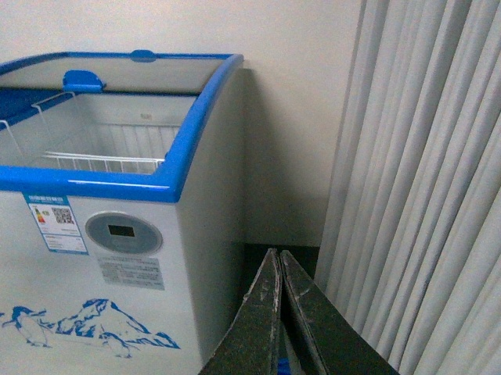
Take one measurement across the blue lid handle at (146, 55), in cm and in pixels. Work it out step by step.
Physical size: about 7.0 cm
Edge pixels: (130, 55), (156, 55)
Apparent size = 156 - 130 = 26 px
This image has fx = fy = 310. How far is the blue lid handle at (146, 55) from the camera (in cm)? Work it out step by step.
Depth = focal length * physical size / apparent size = 310 * 7.0 / 26 = 83.5 cm
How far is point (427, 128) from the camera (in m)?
0.43
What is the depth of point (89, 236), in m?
0.40
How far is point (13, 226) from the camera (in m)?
0.40
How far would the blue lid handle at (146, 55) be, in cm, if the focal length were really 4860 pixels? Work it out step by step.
Depth = focal length * physical size / apparent size = 4860 * 7.0 / 26 = 1308.5 cm
